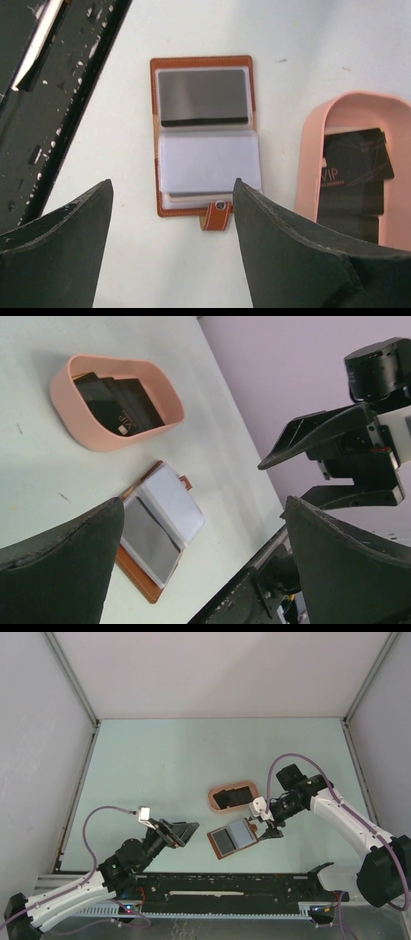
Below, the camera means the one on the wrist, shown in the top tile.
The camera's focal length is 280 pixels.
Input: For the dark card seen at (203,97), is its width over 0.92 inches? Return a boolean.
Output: True
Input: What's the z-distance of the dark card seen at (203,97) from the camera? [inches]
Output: 11 inches
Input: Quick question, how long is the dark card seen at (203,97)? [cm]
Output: 9 centimetres
